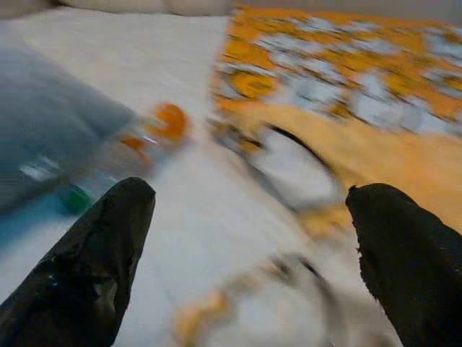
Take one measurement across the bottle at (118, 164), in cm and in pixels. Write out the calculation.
True span ≈ 17.1 cm
Edge pixels: (65, 206), (184, 114)
Apparent span = √((184 - 65)² + (206 - 114)²) = 150 px
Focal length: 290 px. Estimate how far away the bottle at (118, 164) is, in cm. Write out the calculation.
Depth = focal length · true span / apparent span = 290 · 17.1 / 150 = 33.1 cm
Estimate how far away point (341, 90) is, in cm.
53.7
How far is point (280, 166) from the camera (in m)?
0.327
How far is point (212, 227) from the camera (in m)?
0.303
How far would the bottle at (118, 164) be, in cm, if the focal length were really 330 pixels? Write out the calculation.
Depth = focal length · true span / apparent span = 330 · 17.1 / 150 = 37.6 cm
